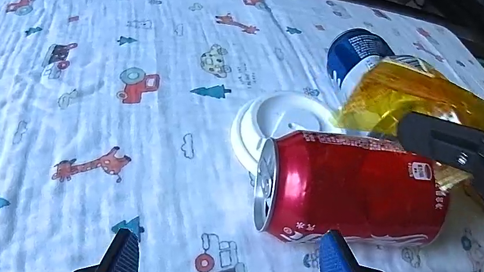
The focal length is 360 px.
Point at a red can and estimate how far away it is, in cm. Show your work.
Pixel: (360, 187)
Endpoints: (349, 237), (353, 136)
Apparent size = √((353 − 349)² + (237 − 136)²) = 101 px
Physical size ≈ 5.3 cm
Depth = focal length × physical size ÷ apparent size = 360 × 5.3 ÷ 101 = 18.9 cm
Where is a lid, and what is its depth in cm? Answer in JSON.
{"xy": [279, 114], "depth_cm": 26.3}
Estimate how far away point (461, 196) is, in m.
0.263
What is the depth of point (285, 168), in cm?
17.6
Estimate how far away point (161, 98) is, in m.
0.275
